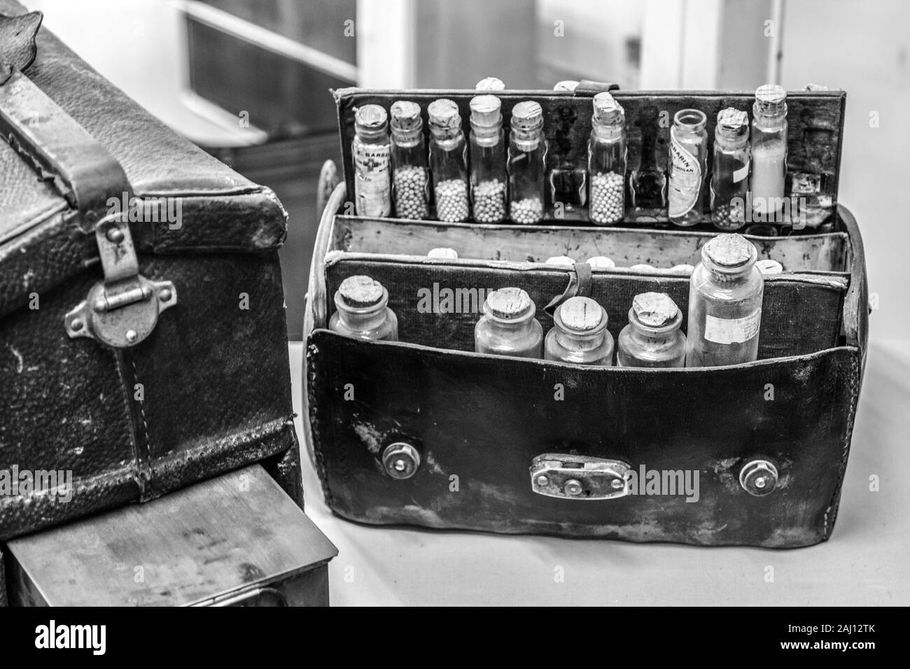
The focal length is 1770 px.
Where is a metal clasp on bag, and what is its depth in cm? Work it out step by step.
Pixel: (119, 293)
Edge pixels: (115, 348), (124, 215)
Apparent span = √((124 - 115)² + (348 - 215)²) = 133 px
Physical span ≈ 5.5 cm
Distance from the camera = focal length · physical span / apparent span = 1770 · 5.5 / 133 = 73.2 cm
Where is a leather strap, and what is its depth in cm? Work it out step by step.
Pixel: (573, 287)
Edge pixels: (549, 313), (590, 265)
Apparent span = √((590 - 549)² + (313 - 265)²) = 63 px
Physical span ≈ 3.1 cm
Distance from the camera = focal length · physical span / apparent span = 1770 · 3.1 / 63 = 87.1 cm
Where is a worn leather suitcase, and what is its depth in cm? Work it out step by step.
Pixel: (600, 412)
Edge pixels: (309, 376), (864, 344)
Apparent span = √((864 - 309)² + (376 - 344)²) = 556 px
Physical span ≈ 27.6 cm
Distance from the camera = focal length · physical span / apparent span = 1770 · 27.6 / 556 = 87.9 cm
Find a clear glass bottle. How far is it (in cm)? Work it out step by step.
Pixel: (768, 153)
Edge pixels: (768, 222), (770, 84)
Apparent span = √((770 - 768)² + (222 - 84)²) = 138 px
Physical span ≈ 7.4 cm
Distance from the camera = focal length · physical span / apparent span = 1770 · 7.4 / 138 = 94.9 cm
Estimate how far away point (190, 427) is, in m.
0.782
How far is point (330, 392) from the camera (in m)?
0.879
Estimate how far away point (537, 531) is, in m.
0.899
